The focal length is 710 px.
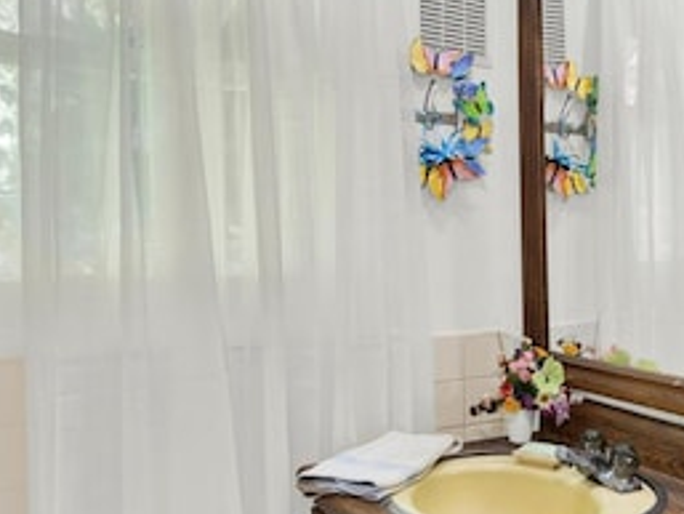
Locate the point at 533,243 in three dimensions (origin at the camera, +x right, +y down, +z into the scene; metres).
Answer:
(0.47, -0.03, 1.67)

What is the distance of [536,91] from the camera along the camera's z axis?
1.64m

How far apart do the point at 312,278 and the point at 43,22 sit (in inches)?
26.3

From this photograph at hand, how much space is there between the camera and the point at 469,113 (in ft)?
5.52

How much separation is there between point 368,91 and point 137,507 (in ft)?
3.11

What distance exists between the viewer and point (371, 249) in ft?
5.13

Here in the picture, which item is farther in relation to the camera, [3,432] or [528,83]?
[528,83]

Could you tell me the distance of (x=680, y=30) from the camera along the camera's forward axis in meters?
1.28

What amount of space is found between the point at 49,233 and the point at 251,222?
358mm

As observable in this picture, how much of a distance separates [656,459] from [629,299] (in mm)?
331

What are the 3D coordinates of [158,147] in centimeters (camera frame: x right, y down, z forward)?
(-34, -21, 144)

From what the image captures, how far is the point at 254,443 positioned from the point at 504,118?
3.19 ft

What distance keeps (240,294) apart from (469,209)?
603 millimetres

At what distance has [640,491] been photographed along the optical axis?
1212 mm

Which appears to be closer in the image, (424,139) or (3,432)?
(3,432)

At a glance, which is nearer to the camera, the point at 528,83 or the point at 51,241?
the point at 51,241

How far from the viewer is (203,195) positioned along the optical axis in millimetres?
1426

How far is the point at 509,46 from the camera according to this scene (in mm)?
1755

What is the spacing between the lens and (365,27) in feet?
5.12

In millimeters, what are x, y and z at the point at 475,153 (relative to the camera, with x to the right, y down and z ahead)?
(332, -251, 1688)

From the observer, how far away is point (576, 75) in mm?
1538
